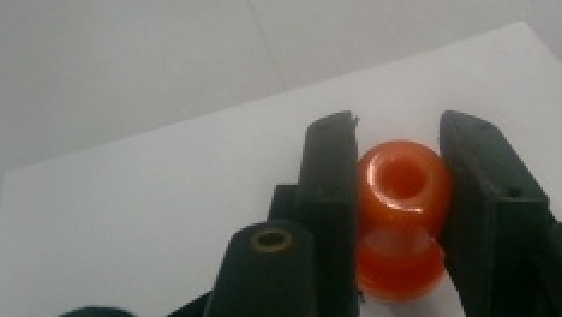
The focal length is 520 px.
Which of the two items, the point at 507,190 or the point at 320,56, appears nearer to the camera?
the point at 507,190

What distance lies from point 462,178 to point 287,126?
2.77 inches

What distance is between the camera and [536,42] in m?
0.14

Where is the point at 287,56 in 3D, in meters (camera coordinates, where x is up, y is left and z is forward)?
(0.030, -0.002, 0.155)

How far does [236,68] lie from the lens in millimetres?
154

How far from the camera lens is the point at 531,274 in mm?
67

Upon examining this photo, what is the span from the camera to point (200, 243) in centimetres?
12.8

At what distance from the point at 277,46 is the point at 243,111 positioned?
0.082 feet

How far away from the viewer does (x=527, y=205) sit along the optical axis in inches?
2.59

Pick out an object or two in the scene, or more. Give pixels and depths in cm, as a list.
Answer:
- small orange stamp [402,217]: 7.8 cm

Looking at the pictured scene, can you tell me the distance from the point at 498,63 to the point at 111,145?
109 millimetres

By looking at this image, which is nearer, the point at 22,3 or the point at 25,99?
the point at 25,99

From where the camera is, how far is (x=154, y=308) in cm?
12.1

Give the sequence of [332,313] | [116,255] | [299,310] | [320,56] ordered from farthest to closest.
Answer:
[320,56] → [116,255] → [332,313] → [299,310]

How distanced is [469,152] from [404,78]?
7.0 cm

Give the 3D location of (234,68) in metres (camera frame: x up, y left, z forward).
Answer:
(0.026, 0.013, 0.155)

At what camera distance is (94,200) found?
0.453 ft

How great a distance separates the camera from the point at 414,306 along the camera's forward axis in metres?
0.11
